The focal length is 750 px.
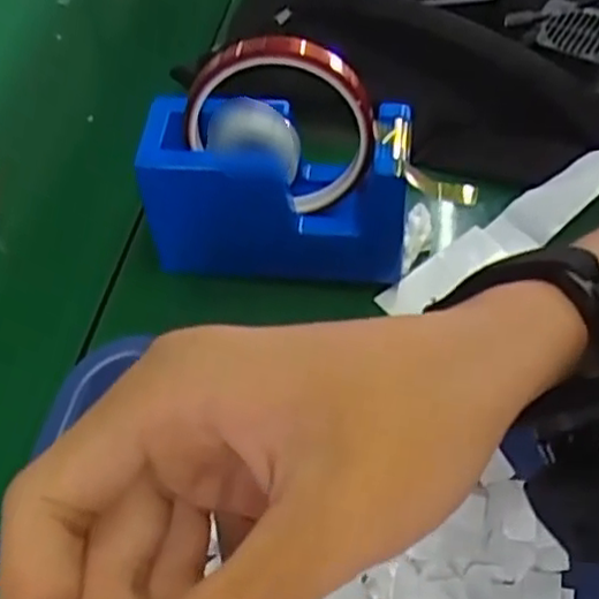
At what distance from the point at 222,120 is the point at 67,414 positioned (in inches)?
6.23

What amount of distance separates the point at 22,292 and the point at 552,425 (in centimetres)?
36.2

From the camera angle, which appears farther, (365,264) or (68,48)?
(68,48)

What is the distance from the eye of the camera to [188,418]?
15.2cm

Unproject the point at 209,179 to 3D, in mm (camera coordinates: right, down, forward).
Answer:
(-43, -55, 365)

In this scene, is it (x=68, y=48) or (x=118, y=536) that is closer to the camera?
(x=118, y=536)

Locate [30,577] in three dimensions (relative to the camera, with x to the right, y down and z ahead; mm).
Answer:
(-54, 56, 145)

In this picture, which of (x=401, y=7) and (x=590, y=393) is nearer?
(x=590, y=393)

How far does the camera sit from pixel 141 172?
366mm

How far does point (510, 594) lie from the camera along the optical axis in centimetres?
30.1

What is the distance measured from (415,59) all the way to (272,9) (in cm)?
8.9

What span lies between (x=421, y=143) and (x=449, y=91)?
0.03m

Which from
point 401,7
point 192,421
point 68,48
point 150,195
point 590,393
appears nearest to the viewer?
point 192,421

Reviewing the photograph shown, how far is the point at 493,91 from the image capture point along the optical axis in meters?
0.46

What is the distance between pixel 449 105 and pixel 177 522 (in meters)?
0.35

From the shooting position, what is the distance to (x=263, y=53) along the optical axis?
33.4cm

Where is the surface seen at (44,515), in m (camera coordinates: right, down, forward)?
(-0.052, 0.044, 0.149)

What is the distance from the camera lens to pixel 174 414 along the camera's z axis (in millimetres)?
151

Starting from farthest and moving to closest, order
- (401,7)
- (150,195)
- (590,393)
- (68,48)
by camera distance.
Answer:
(68,48)
(401,7)
(150,195)
(590,393)

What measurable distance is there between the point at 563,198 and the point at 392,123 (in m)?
0.12

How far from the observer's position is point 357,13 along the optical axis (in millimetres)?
448

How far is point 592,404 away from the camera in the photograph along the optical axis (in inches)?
8.29

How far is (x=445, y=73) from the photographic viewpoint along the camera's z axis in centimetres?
46.5
